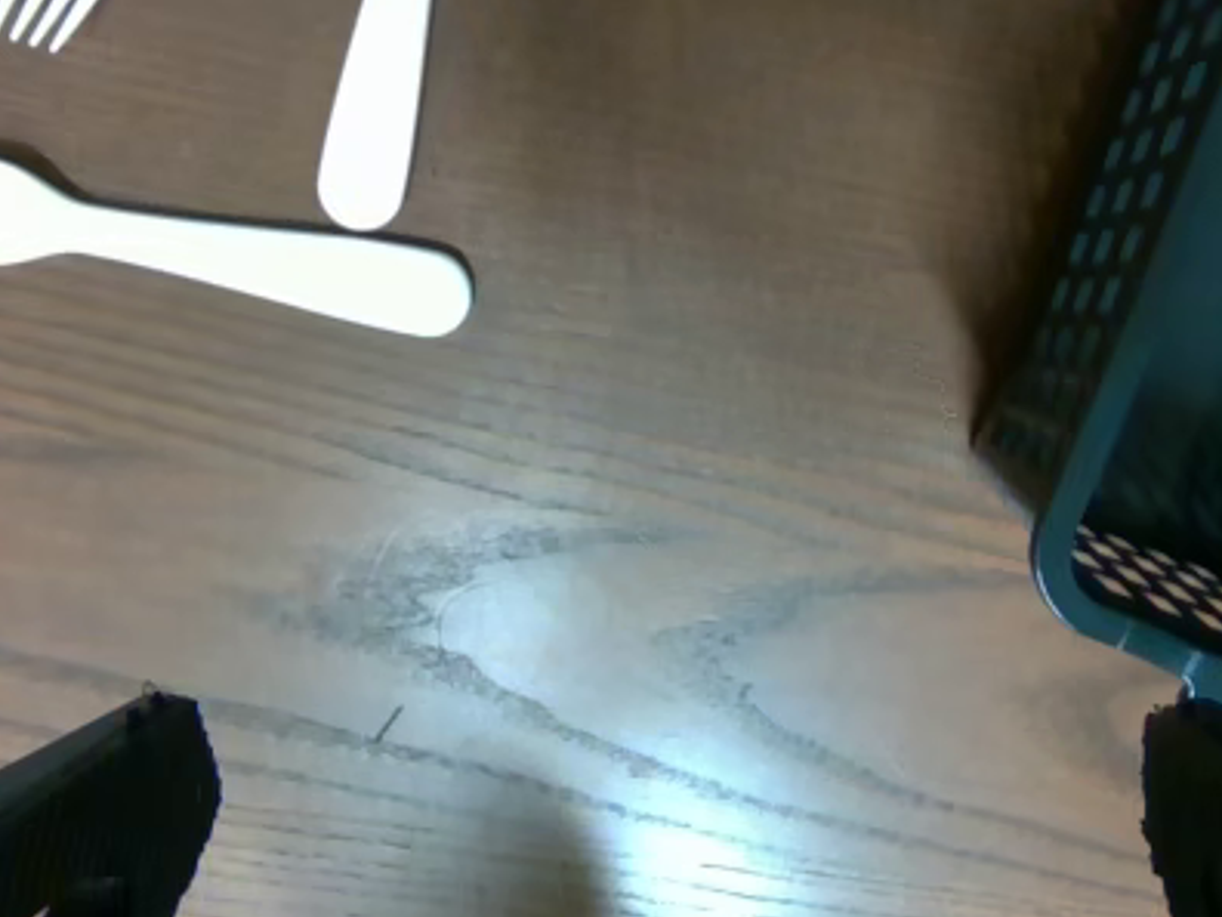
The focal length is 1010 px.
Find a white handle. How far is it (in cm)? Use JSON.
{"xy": [387, 285], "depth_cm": 26.5}
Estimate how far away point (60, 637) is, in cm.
27.6
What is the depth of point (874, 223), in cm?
27.0
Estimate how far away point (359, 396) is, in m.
0.27
